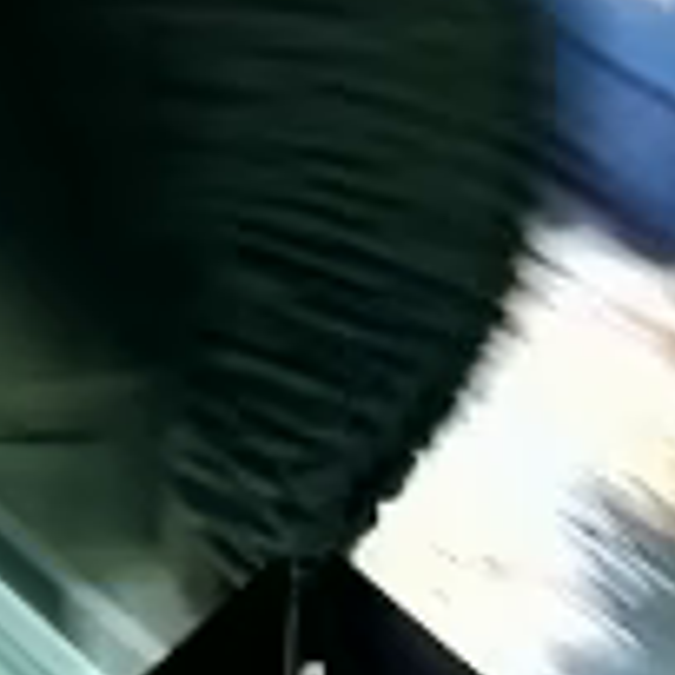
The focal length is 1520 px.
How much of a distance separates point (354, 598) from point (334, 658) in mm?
12

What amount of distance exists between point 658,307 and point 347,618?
3.15 inches

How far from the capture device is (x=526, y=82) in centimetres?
20.0

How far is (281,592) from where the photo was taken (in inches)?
5.93

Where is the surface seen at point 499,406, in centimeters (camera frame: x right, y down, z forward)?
(2.4, 1.1, 23.6)

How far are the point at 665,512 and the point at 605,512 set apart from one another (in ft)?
0.036

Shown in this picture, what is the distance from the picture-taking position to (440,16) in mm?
204

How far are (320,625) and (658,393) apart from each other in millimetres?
85

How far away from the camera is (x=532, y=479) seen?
24.1 cm

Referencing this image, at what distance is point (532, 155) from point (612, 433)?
4.4cm

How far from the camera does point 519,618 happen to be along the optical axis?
0.858 feet

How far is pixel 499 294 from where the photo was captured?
0.222 meters

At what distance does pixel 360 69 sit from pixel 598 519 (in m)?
0.077

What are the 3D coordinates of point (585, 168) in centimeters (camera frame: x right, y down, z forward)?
(3.1, -2.2, 20.2)

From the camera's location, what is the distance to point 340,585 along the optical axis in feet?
0.507

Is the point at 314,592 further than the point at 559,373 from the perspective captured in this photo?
No

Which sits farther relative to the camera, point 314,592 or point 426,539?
point 426,539

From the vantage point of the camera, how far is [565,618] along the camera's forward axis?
9.95 inches

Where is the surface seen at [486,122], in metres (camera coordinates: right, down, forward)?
(0.019, -0.029, 0.207)

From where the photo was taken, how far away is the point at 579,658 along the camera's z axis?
0.256 meters
